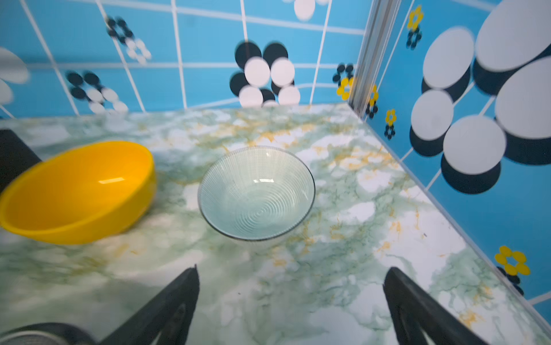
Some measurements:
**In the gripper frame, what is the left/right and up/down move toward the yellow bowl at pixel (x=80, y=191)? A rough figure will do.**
23 cm to the left / 3 cm down

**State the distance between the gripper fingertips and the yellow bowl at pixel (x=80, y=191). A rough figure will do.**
26 cm

